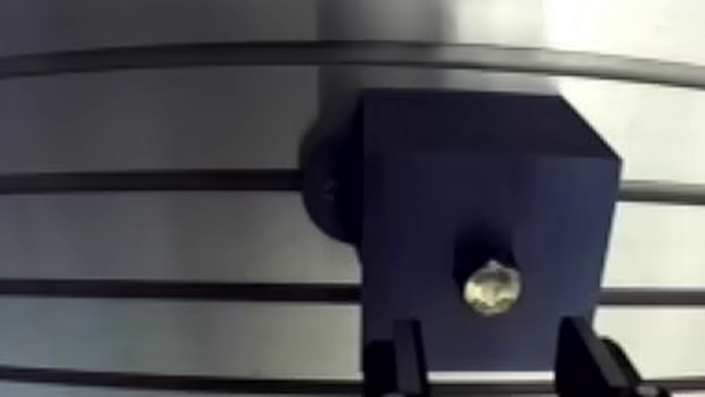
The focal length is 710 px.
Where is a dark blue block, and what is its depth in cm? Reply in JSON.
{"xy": [484, 228], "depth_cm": 19.9}
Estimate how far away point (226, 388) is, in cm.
32.3
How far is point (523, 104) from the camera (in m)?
0.237
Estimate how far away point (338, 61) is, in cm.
25.1
